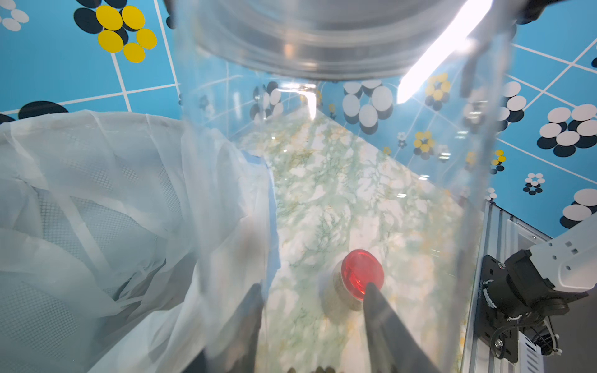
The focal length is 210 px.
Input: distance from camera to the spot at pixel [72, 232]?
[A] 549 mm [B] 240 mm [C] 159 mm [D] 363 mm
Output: B
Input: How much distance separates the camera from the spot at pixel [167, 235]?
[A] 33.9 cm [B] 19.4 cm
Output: A
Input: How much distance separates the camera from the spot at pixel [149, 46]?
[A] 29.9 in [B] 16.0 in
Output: B
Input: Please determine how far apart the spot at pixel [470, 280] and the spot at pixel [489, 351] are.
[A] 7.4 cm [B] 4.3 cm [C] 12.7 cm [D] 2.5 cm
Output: C
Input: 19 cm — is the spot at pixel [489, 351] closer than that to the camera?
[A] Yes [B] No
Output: B
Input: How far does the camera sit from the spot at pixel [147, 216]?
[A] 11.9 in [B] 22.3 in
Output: A
